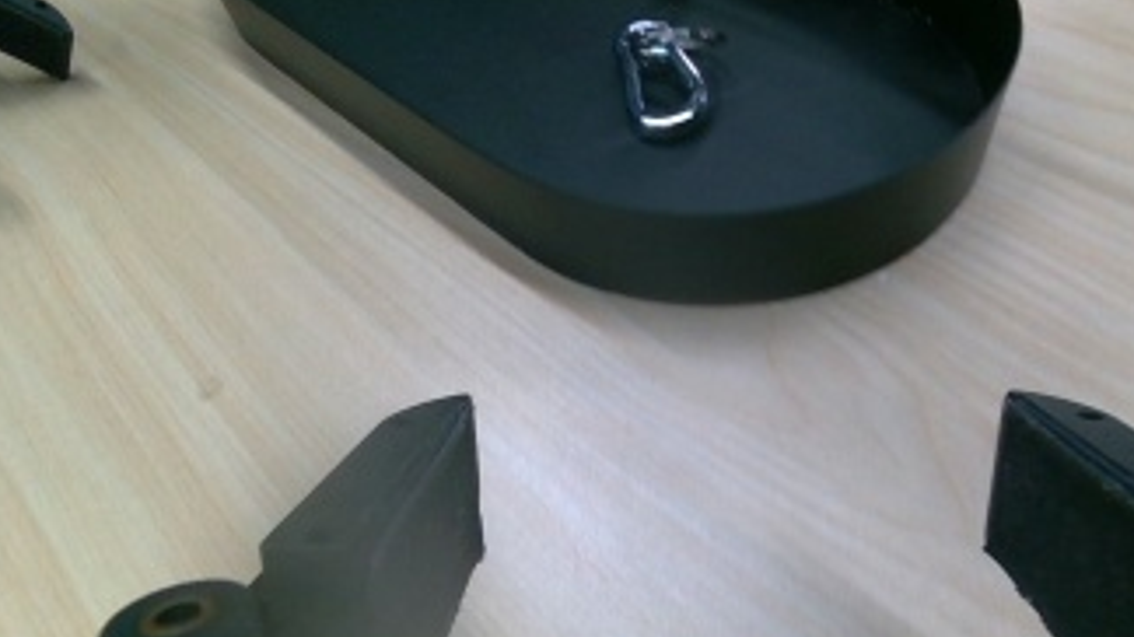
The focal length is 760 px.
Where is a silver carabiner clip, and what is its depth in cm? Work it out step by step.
Location: (656, 43)
Edges: (626, 77), (709, 89)
Span in pixels = √((709 − 626)² + (89 − 77)²) = 84 px
Real span ≈ 2.6 cm
Depth = focal length × real span ÷ span in pixels = 760 × 2.6 ÷ 84 = 23.5 cm
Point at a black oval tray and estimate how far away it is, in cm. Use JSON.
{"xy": [344, 29], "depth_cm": 26.2}
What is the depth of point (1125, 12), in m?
0.239
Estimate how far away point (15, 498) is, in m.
0.166
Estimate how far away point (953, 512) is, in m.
0.147
